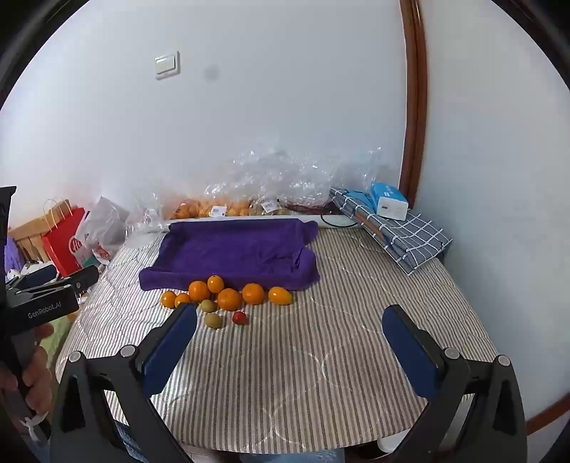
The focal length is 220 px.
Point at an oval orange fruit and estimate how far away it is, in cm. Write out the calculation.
Position in the image: (252, 293)
Edge pixels: (241, 294), (264, 294)
Size in pixels = 264 - 241 = 23 px
True size ≈ 4.1 cm
Depth = focal length * true size / size in pixels = 220 * 4.1 / 23 = 39.2 cm
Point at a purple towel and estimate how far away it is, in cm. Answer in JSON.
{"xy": [264, 251], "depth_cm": 49.5}
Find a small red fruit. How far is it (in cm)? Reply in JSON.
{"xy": [240, 319], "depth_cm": 33.7}
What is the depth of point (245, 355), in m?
0.296
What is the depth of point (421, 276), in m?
0.423
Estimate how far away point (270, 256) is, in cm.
47.1
